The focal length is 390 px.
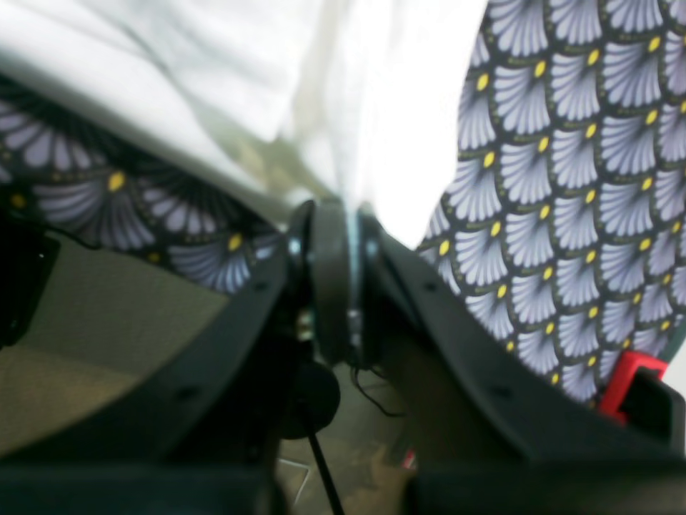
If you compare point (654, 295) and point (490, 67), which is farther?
point (654, 295)

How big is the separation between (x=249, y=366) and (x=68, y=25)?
101mm

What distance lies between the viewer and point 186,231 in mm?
126

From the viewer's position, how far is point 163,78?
0.107 metres

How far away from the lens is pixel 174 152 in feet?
0.368

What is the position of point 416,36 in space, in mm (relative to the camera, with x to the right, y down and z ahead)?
(22, -67, 118)

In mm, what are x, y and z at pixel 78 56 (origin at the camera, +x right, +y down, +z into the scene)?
(-68, -52, 101)

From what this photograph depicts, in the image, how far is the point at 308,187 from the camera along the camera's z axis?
0.117 m

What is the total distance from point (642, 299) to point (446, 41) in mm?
173

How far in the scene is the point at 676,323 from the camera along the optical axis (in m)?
0.216

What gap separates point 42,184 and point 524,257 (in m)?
0.179

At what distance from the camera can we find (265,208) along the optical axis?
12.3cm

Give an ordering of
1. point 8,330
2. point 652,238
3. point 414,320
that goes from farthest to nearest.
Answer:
point 8,330 > point 652,238 > point 414,320

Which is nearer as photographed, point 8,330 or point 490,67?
point 490,67

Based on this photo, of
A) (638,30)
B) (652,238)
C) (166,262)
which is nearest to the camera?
(166,262)

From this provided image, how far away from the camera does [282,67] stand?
11.1 cm

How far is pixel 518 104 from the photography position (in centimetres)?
15.5

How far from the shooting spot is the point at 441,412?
68mm

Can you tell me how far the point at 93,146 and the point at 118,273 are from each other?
0.778m

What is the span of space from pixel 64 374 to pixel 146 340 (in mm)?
168

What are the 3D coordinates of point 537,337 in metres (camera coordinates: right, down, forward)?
(0.094, 0.039, 0.188)

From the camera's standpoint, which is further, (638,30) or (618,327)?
(618,327)

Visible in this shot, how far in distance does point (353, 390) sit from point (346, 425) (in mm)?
103
